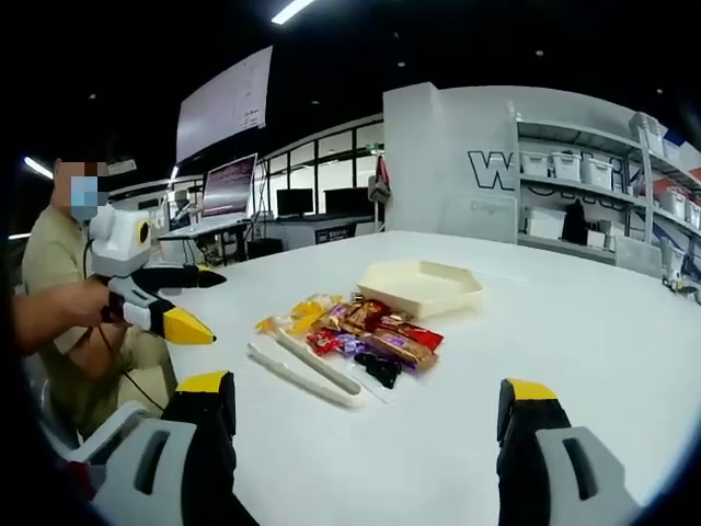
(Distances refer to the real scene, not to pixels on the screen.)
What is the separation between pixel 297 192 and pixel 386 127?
4.856ft

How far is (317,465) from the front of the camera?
115 millimetres

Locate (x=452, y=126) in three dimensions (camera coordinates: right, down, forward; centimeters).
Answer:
(109.5, -184.6, 228.7)

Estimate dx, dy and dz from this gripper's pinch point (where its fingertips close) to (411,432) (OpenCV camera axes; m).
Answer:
(0.024, 0.062, 0.015)

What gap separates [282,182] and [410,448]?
5.54 metres

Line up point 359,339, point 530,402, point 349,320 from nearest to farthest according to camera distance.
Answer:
point 530,402 → point 359,339 → point 349,320

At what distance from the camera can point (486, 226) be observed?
3.763ft

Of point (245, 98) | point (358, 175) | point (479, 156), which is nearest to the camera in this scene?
point (245, 98)

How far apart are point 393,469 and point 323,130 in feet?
16.15

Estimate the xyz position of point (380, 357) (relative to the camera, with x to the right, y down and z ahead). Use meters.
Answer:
(0.016, 0.083, 0.224)

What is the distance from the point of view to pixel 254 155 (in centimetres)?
69.3

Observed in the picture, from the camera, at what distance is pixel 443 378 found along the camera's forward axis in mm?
199

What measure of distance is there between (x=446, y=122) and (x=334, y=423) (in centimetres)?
315.5

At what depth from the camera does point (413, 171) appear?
2.60 metres

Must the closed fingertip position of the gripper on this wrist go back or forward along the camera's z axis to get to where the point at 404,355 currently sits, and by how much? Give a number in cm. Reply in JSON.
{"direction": "forward", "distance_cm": 8.8}

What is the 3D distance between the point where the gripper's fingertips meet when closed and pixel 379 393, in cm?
7.6

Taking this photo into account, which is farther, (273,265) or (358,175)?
(358,175)

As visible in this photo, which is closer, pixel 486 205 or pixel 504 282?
pixel 504 282

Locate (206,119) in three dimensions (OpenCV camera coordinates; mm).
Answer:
(-627, -617, 599)

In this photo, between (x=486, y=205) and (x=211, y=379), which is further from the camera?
(x=486, y=205)

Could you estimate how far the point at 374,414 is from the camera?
0.533 feet

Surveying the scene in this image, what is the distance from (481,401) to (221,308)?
40.1cm

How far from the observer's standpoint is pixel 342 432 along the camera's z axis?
145 millimetres

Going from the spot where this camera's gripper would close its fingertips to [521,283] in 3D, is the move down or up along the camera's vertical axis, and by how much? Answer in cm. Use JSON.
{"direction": "up", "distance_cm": 3.8}

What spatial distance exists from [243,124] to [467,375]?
86.4 centimetres

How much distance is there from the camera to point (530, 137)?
1688mm

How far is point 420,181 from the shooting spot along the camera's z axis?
2.60 meters
